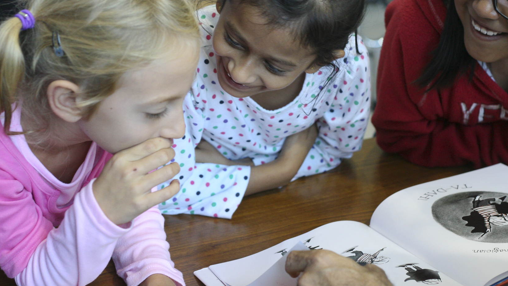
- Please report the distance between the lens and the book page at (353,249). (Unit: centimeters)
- Approximately 105.6 cm.
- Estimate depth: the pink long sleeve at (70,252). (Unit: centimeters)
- Approximately 99.8 cm.
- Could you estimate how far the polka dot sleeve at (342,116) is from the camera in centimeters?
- Approximately 127.7 cm.
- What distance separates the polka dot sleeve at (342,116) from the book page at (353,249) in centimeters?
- Approximately 25.4 cm.
